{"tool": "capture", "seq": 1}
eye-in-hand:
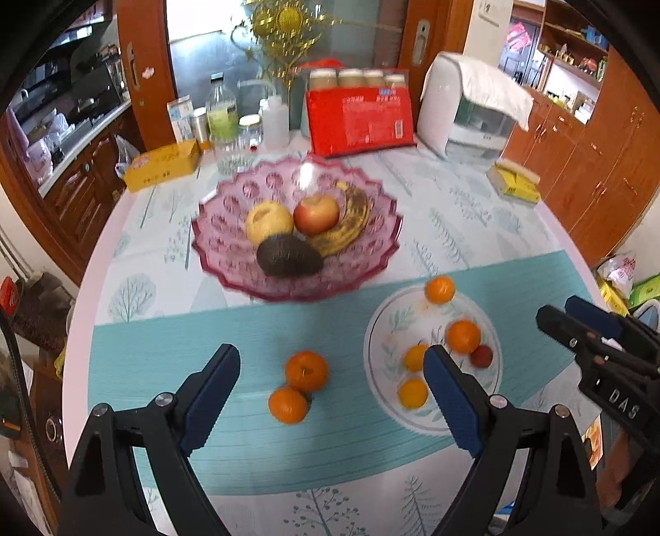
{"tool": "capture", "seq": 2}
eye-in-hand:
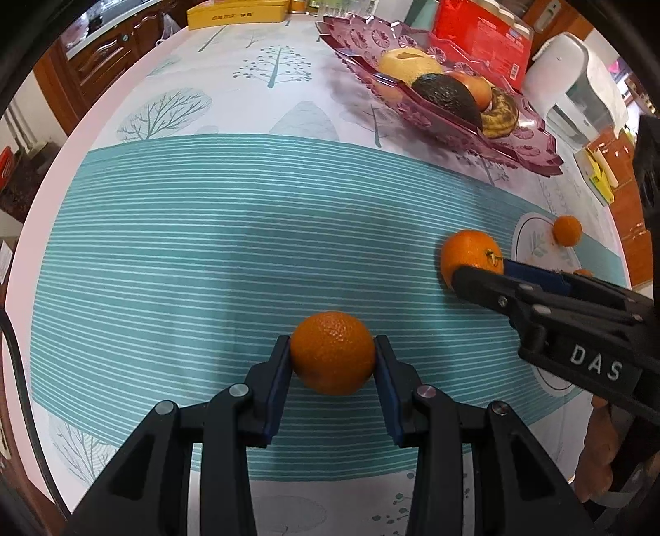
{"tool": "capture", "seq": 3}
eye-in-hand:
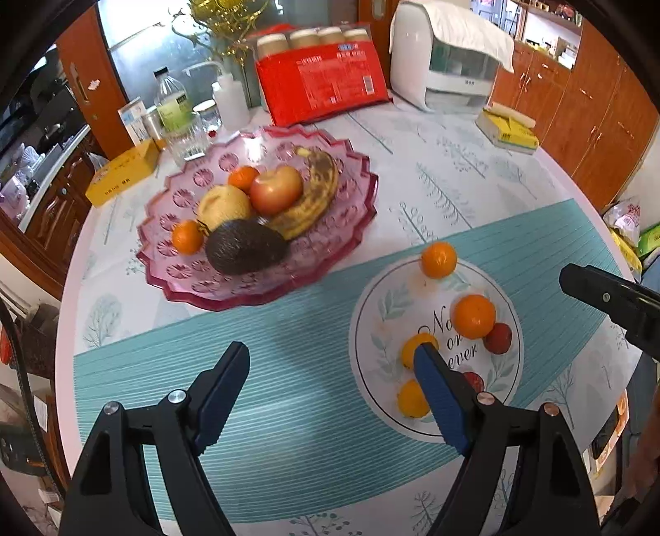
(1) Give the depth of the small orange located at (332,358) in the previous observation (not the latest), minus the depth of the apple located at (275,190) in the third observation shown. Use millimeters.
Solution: -166 mm
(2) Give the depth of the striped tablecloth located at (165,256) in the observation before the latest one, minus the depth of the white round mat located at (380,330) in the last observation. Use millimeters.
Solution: -112 mm
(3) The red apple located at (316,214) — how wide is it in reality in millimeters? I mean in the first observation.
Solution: ~66 mm
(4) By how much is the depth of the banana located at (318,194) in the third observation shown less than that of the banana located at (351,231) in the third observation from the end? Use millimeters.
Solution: 69 mm
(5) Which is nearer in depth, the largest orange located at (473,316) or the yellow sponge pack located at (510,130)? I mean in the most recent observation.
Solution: the largest orange
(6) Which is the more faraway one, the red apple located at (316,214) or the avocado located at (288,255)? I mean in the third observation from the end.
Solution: the red apple
